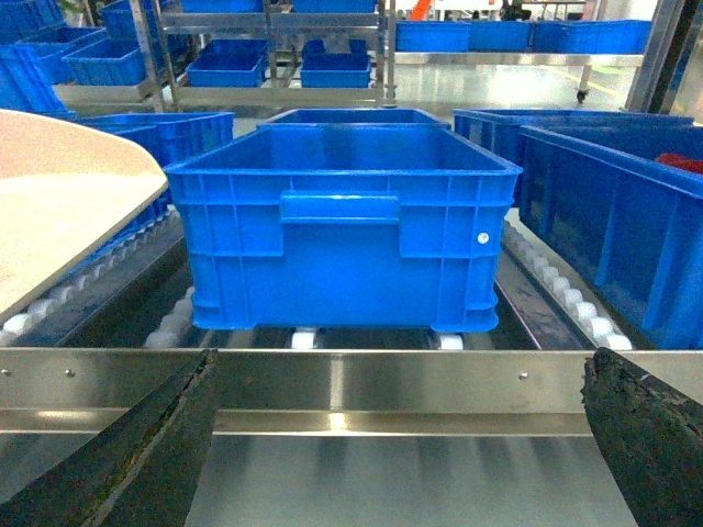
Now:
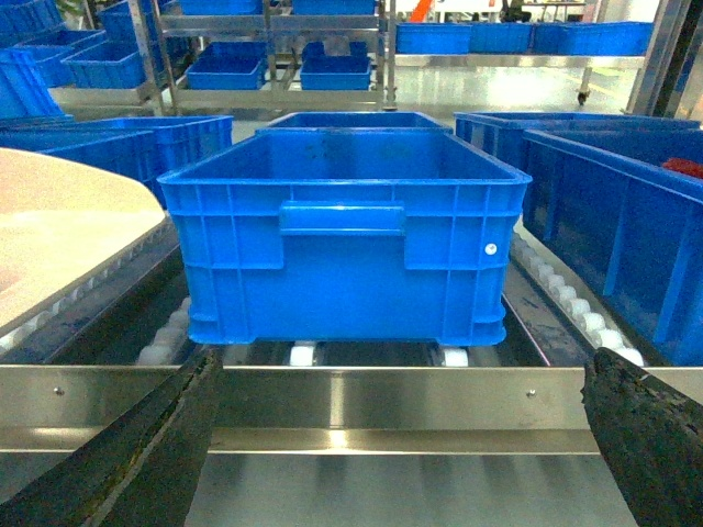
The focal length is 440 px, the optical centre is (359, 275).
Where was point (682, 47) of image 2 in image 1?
[677, 45]
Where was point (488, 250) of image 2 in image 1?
[480, 239]
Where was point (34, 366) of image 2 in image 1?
[46, 348]
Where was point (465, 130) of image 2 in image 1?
[463, 126]
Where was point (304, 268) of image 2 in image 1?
[305, 256]
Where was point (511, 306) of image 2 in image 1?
[504, 294]
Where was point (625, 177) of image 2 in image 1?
[616, 170]
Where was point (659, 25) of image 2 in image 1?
[655, 24]
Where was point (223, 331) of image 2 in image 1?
[226, 316]
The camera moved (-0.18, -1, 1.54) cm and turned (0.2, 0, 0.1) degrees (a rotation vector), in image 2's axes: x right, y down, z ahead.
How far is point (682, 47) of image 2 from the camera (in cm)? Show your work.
In image 1: (677, 45)
Lens distortion: small
With the camera's turn undone = (677, 45) rotated by (-0.2, 0, -0.1) degrees = (676, 46)
Shift in x = 676 - 682 = -6 px, too small to triangulate
Estimated depth ~ 92.8 cm
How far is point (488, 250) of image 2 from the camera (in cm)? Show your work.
In image 1: (480, 239)
Lens distortion: small
With the camera's turn undone = (480, 239) rotated by (-0.2, 0, -0.1) degrees = (480, 240)
Shift in y = 240 - 250 = -10 px
Pixels from centre = 240 - 275 = -35 px
Depth = (focal length * move down - pixels from centre * move ahead) / shift = (440 * (-1) - (-35) * 1.54) / (-10) = (-440 - (-53.9)) / (-10) = -386.1 / (-10) = 38.6 cm
